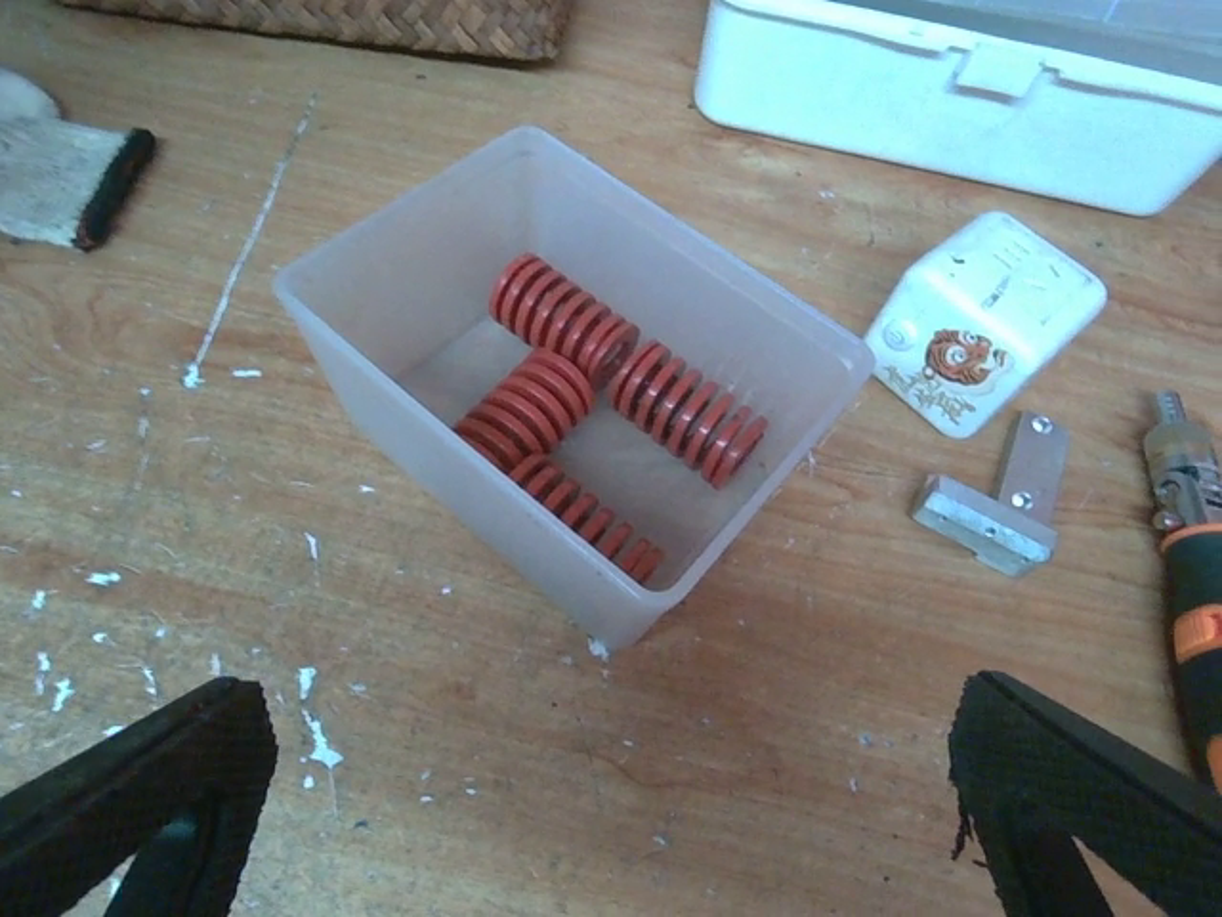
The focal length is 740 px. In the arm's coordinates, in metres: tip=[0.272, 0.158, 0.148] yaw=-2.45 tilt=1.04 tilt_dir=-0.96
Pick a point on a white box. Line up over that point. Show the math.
White box: at (982, 314)
Going straight down, the gripper lands at: (556, 827)
Error right in the image: about 0.138 m
Error up in the image: about 0.154 m
Image right, in the arm's axes = (cos(yaw), sin(yaw)) = (cos(-2.45), sin(-2.45)) = (-0.770, -0.638)
Image up, in the arm's axes = (-sin(yaw), cos(yaw)) = (0.638, -0.770)
Move = error right * image right + error up * image up = 0.138 * (-0.770, -0.638) + 0.154 * (0.638, -0.770) = (-0.008, -0.207) m
New position = tip + move = (0.272, 0.158) + (-0.008, -0.207) = (0.264, -0.049) m
Length of the move = sqrt((-0.008)^2 + (-0.207)^2) = 0.207 m
Lined up before moving (within 0.02 m)? 0.207 >= 0.02, so no
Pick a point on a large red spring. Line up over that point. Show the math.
Large red spring: at (537, 476)
Going straight down, the gripper lands at: (556, 827)
Error right in the image: about -0.012 m
Error up in the image: about 0.094 m
Image right, in the arm's axes = (cos(yaw), sin(yaw)) = (cos(-2.45), sin(-2.45)) = (-0.770, -0.638)
Image up, in the arm's axes = (-sin(yaw), cos(yaw)) = (0.638, -0.770)
Move = error right * image right + error up * image up = -0.012 * (-0.770, -0.638) + 0.094 * (0.638, -0.770) = (0.069, -0.065) m
New position = tip + move = (0.272, 0.158) + (0.069, -0.065) = (0.341, 0.093) m
Length of the move = sqrt(0.069^2 + (-0.065)^2) = 0.095 m
Lined up before moving (within 0.02 m)? 0.095 >= 0.02, so no
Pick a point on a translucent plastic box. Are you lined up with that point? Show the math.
Translucent plastic box: at (388, 300)
Going straight down, the gripper lands at: (556, 827)
Error right in the image: about -0.065 m
Error up in the image: about 0.151 m
Image right, in the arm's axes = (cos(yaw), sin(yaw)) = (cos(-2.45), sin(-2.45)) = (-0.770, -0.638)
Image up, in the arm's axes = (-sin(yaw), cos(yaw)) = (0.638, -0.770)
Move = error right * image right + error up * image up = -0.065 * (-0.770, -0.638) + 0.151 * (0.638, -0.770) = (0.146, -0.075) m
New position = tip + move = (0.272, 0.158) + (0.146, -0.075) = (0.418, 0.083) m
Length of the move = sqrt(0.146^2 + (-0.075)^2) = 0.164 m
Lined up (within 0.02 m)? 0.164 >= 0.02, so no
